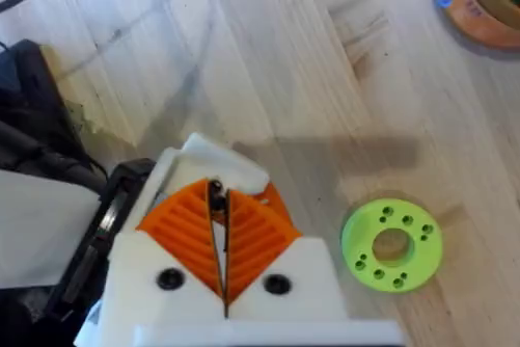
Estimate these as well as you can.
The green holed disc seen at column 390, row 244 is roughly 8.8 cm across.
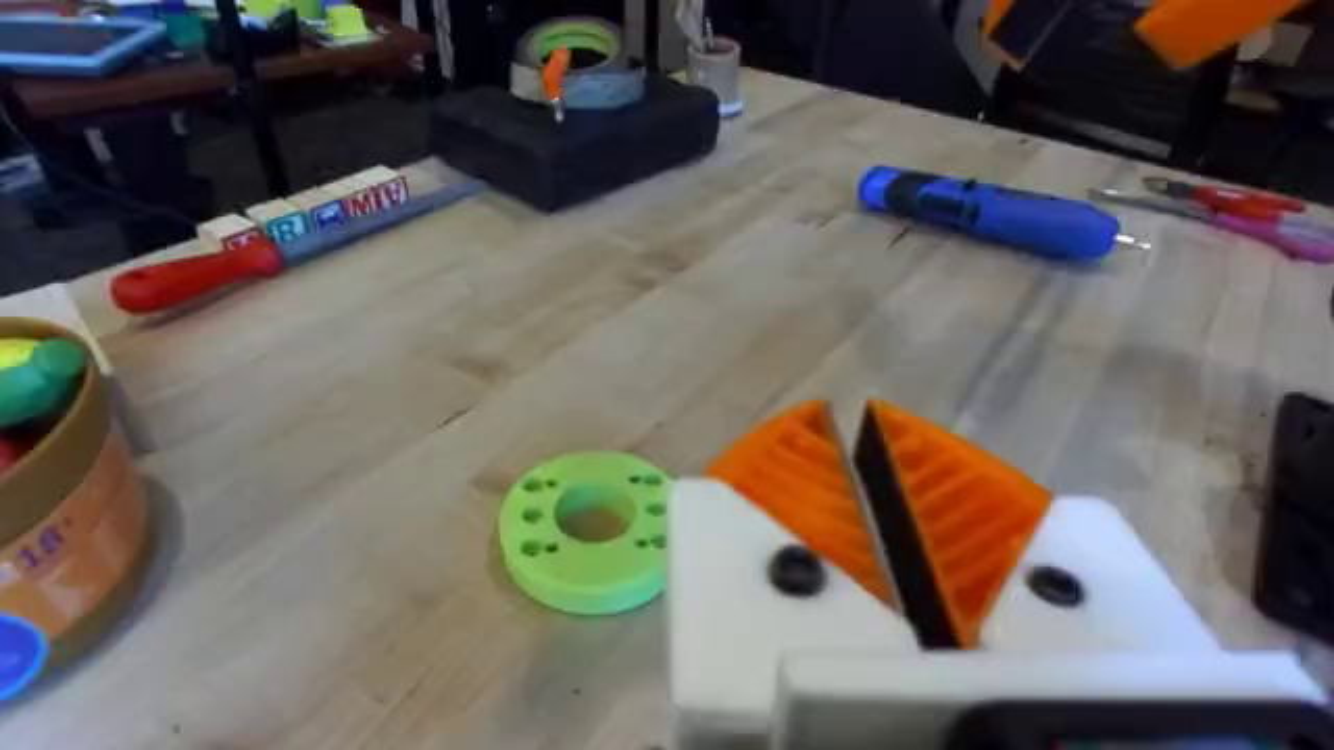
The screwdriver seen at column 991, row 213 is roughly 4.7 cm across.
